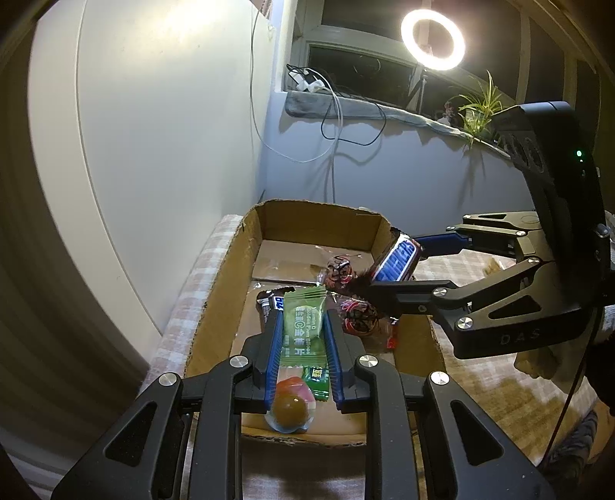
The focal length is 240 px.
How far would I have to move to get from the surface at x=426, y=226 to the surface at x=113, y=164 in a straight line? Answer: 0.901m
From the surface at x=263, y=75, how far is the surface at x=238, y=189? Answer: 0.296m
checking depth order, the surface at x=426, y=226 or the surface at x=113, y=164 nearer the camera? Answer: the surface at x=113, y=164
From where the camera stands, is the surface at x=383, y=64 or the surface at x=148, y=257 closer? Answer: the surface at x=148, y=257
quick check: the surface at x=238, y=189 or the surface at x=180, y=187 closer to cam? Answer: the surface at x=180, y=187
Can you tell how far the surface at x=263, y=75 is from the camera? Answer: 0.437m
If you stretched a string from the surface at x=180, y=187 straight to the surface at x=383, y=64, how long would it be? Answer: 1.430m
